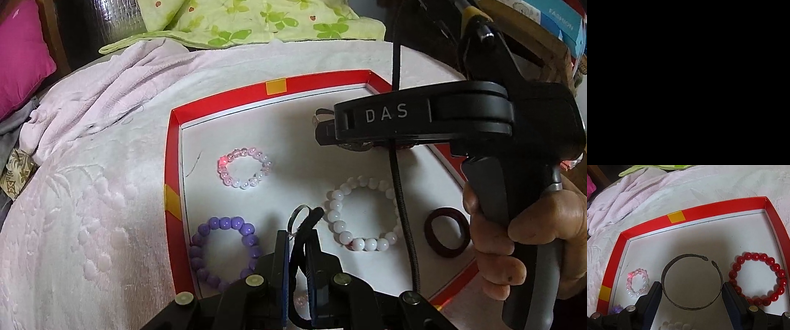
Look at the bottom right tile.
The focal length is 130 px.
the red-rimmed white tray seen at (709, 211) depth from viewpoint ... 7 inches
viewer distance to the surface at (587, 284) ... 10 inches
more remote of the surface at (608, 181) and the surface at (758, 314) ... The surface at (608, 181)
